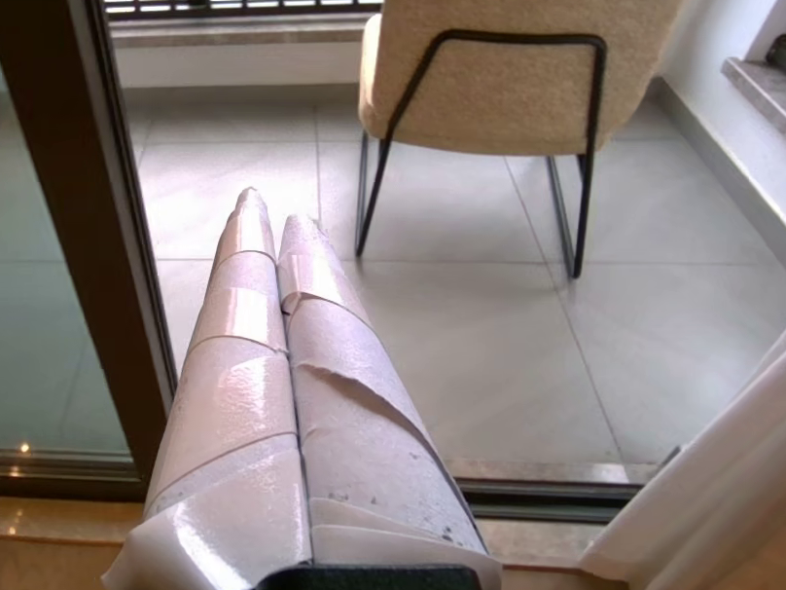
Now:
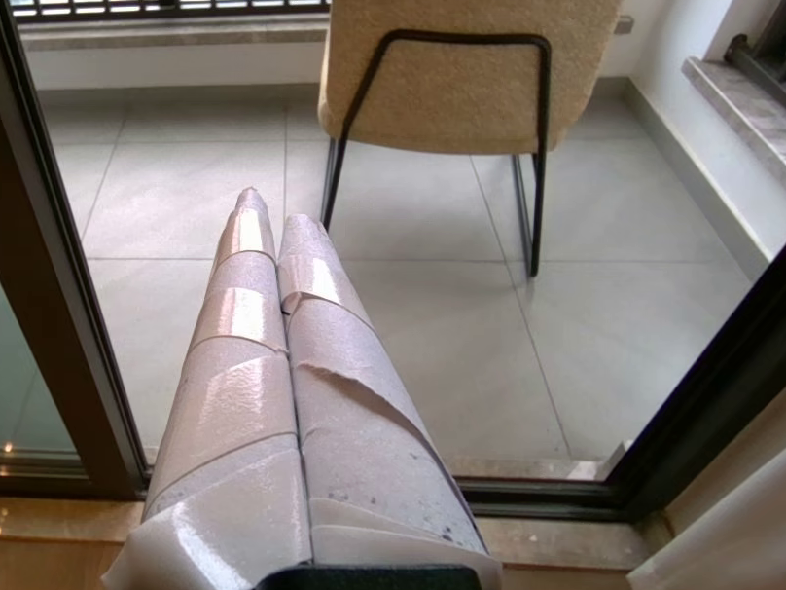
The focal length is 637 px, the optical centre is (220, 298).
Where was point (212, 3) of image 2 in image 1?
[243, 3]
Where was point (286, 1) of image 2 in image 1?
[318, 1]
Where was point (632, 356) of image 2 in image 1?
[679, 359]
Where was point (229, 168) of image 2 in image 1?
[261, 169]
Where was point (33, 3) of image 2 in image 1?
hidden
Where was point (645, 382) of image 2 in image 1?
[694, 385]
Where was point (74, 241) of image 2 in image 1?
[147, 242]
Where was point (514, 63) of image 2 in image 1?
[567, 63]
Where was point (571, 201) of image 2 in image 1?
[609, 202]
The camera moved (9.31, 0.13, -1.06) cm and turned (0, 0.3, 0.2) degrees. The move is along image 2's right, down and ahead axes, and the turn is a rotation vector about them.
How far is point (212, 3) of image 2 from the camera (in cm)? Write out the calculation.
In image 1: (243, 3)
Lens distortion: small
Corrected for the turn = (243, 3) rotated by (0, -0.3, -0.2) degrees = (239, 3)
Disparity in x = 239 − 212 = 27 px
Pixels from centre = 239 − 220 = 19 px
Depth = (focal length × move right − pixels from centre × move ahead) / disparity = (637 × 9.31 − 19 × (-1.06)) / 27 = (5930.47 − (-20.14)) / 27 = 5950.61 / 27 = 220.4 cm
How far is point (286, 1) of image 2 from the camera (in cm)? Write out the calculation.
In image 1: (318, 1)
Lens distortion: small
Corrected for the turn = (318, 1) rotated by (0, -0.3, -0.2) degrees = (314, 1)
Disparity in x = 314 − 286 = 28 px
Pixels from centre = 314 − 220 = 94 px
Depth = (focal length × move right − pixels from centre × move ahead) / disparity = (637 × 9.31 − 94 × (-1.06)) / 28 = (5930.47 − (-99.64)) / 28 = 6030.11 / 28 = 215.4 cm
